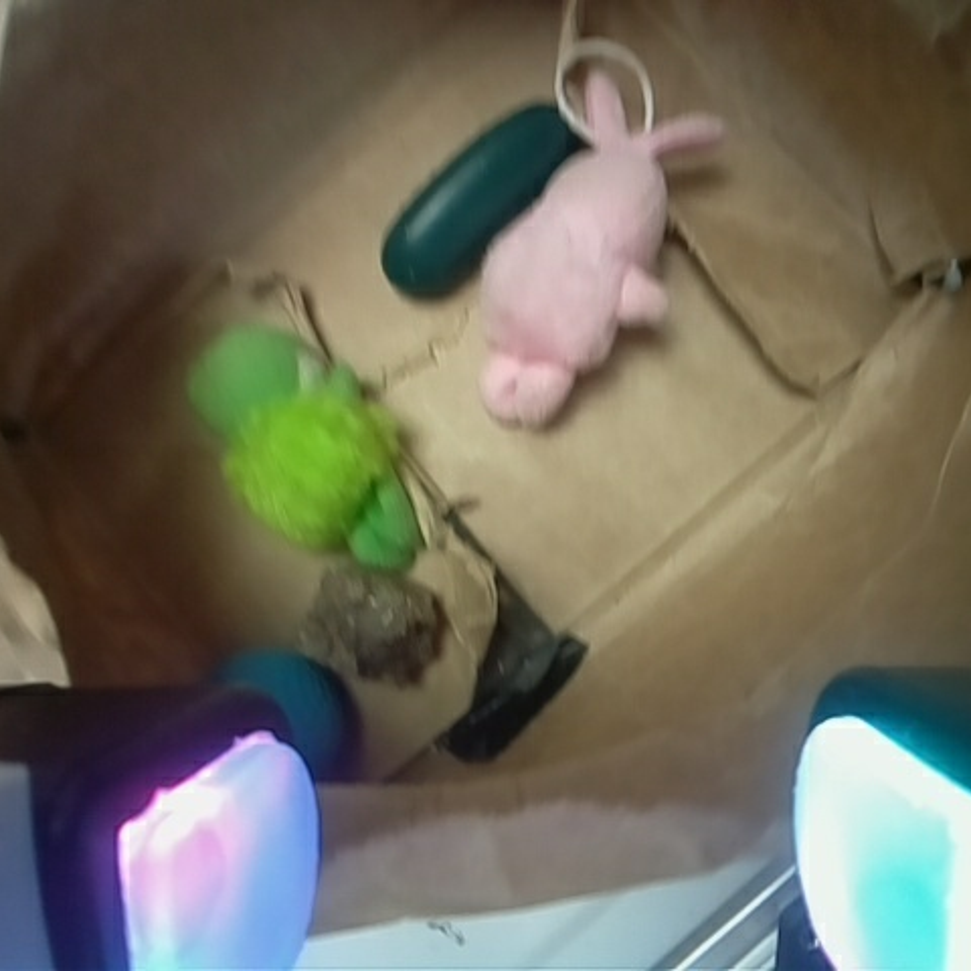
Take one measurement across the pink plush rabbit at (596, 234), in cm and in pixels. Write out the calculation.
True size: about 8.8 cm
Endpoints: (518, 424), (640, 131)
Apparent size = sqrt((640 - 518)^2 + (424 - 131)^2) = 317 px
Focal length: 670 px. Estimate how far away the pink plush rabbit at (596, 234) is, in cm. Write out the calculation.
Depth = focal length * true size / apparent size = 670 * 8.8 / 317 = 18.6 cm
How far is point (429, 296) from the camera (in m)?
0.207
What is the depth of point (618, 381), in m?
0.206
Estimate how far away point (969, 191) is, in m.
0.165
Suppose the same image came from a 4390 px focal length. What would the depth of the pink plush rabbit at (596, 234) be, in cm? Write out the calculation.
Depth = focal length * true size / apparent size = 4390 * 8.8 / 317 = 121.9 cm
